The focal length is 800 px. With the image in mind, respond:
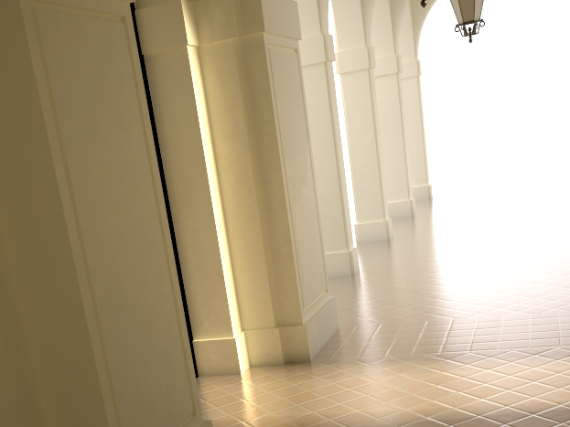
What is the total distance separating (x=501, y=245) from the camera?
15069 mm

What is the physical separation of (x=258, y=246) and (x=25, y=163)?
4.57 meters

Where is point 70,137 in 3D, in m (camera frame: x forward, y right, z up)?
(4.92, -1.29, 0.46)

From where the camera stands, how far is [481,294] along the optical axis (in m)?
11.3

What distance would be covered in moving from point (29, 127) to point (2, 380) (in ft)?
4.90

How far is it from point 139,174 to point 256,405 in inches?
121

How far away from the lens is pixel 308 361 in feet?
29.9

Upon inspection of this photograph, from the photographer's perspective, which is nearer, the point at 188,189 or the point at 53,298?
the point at 53,298

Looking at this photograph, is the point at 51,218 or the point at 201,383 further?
the point at 201,383

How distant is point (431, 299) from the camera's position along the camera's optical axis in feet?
37.6

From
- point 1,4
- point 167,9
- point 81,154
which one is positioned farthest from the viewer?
point 167,9

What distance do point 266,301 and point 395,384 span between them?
76.8 inches

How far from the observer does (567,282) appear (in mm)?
11270

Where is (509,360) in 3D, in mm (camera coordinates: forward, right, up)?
(8145, 2250, -1476)

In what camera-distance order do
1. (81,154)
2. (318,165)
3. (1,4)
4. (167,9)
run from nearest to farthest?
1. (1,4)
2. (81,154)
3. (167,9)
4. (318,165)

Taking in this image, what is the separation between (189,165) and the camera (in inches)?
349

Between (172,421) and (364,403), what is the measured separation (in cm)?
235

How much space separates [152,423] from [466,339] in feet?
15.7

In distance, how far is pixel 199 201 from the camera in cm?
890

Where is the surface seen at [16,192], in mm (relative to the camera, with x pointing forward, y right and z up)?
(4785, -1598, 134)

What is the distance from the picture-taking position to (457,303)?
1101 cm

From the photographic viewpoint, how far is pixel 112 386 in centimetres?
496
